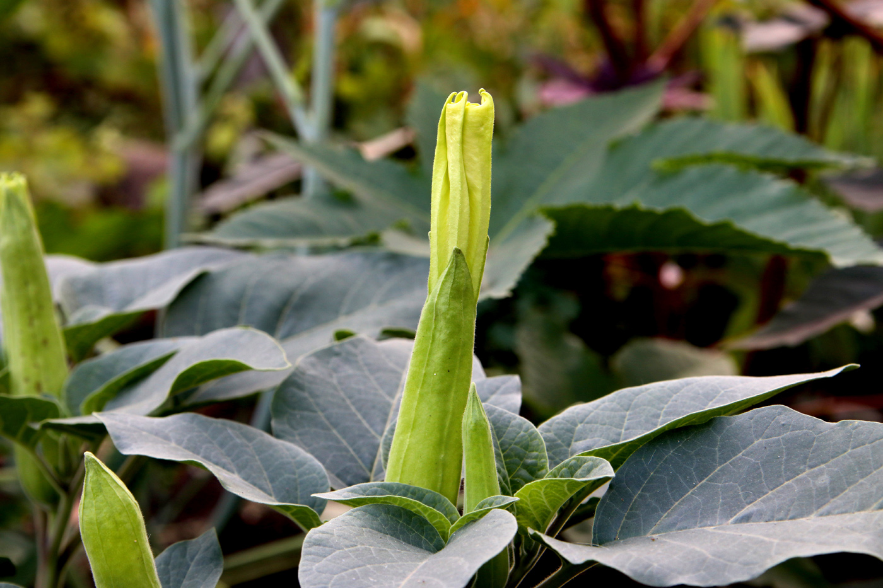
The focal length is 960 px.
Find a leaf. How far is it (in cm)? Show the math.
Location: (655, 413)
Opposite edges: (547, 442), (849, 365)
Span in the image = sqrt((849 - 547)^2 + (442 - 365)^2) = 312 px
Actual span: about 9.0 cm
Depth = focal length * actual span / span in the image = 960 * 9.0 / 312 = 27.7 cm
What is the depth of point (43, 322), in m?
0.331
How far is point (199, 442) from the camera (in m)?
0.283
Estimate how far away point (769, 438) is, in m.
0.257
